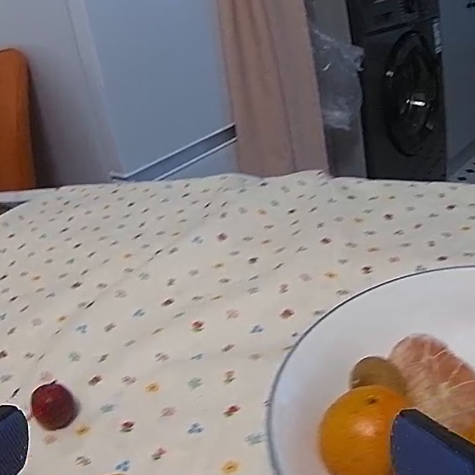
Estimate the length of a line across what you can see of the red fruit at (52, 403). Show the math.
Real size ≈ 2.6 cm
Opposite edges: (45, 384), (61, 428)
Apparent size = sqrt((61 - 45)^2 + (428 - 384)^2) = 47 px
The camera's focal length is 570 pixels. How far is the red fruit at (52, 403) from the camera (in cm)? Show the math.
Distance = focal length * real size / apparent size = 570 * 2.6 / 47 = 31.5 cm
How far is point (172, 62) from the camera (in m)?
1.111
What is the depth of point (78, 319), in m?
0.385
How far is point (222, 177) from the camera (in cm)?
57.6
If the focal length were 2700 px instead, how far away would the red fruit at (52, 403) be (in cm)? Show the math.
Distance = focal length * real size / apparent size = 2700 * 2.6 / 47 = 149.4 cm
